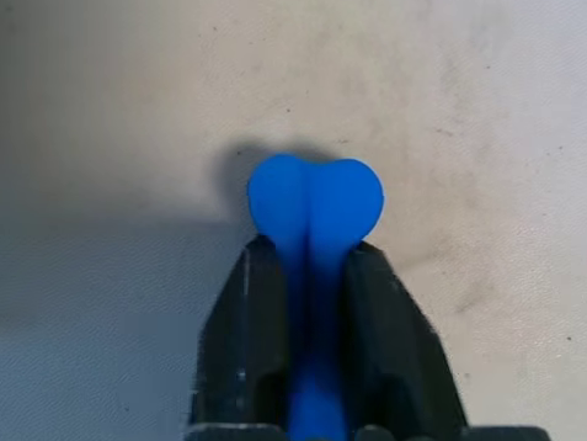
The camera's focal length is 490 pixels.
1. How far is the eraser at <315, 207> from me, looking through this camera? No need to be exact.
roughly 4 inches
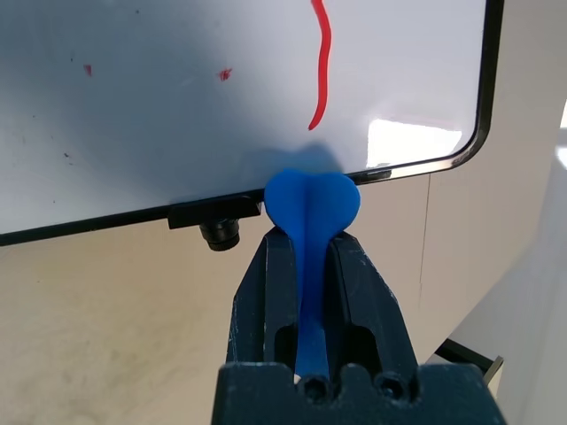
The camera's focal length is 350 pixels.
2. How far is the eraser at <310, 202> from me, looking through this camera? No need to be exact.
roughly 4 inches
